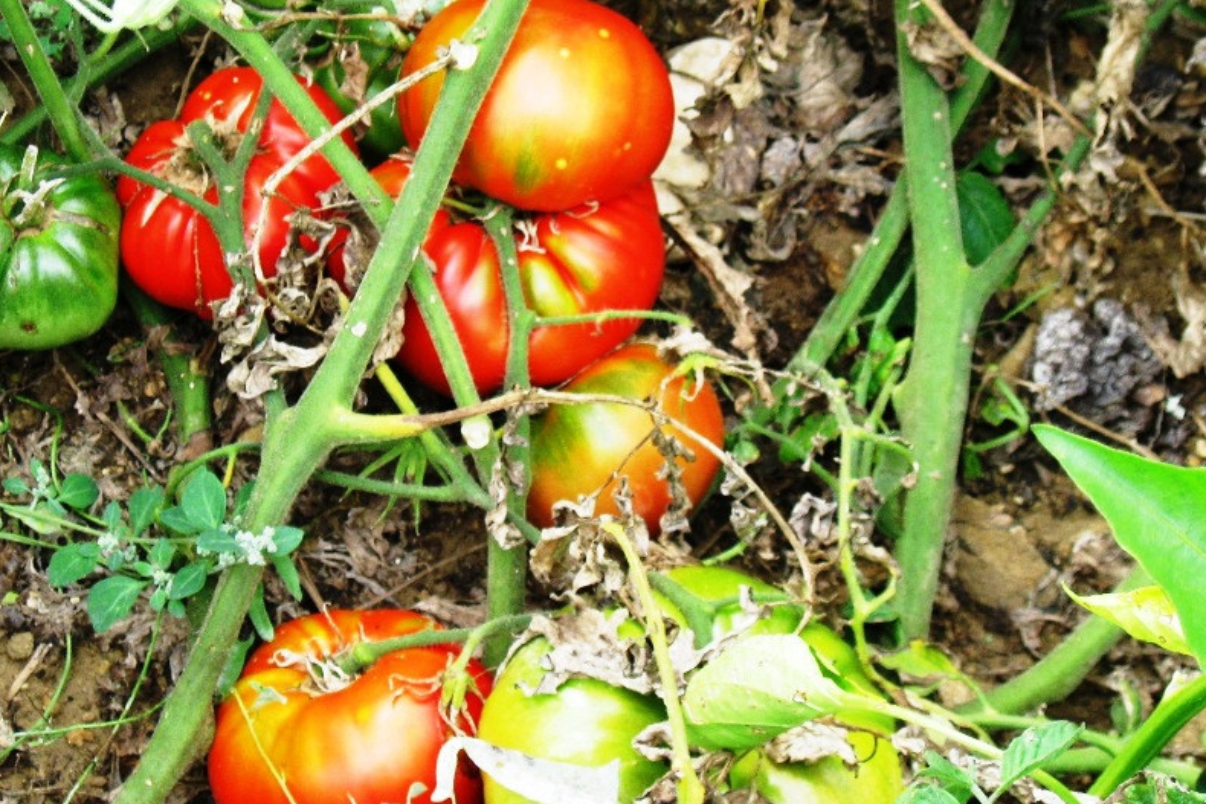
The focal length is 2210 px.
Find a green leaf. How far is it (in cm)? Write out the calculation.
Position in the image: (756, 693)
Edges: (684, 713), (823, 672)
Span in the image = √((823 - 684)² + (713 - 672)²) = 145 px
True span ≈ 3.2 cm
Depth = focal length × true span / span in the image = 2210 × 3.2 / 145 = 48.8 cm
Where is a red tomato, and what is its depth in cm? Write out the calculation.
Position in the image: (551, 284)
Edges: (338, 275), (664, 254)
Span in the image = √((664 - 338)² + (275 - 254)²) = 327 px
True span ≈ 9.1 cm
Depth = focal length × true span / span in the image = 2210 × 9.1 / 327 = 61.5 cm
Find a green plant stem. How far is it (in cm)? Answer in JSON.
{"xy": [935, 255], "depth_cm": 64.2}
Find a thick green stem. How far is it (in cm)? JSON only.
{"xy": [351, 350], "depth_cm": 56.9}
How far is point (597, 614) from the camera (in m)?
0.571
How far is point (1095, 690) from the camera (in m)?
0.630
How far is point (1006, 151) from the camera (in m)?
0.653
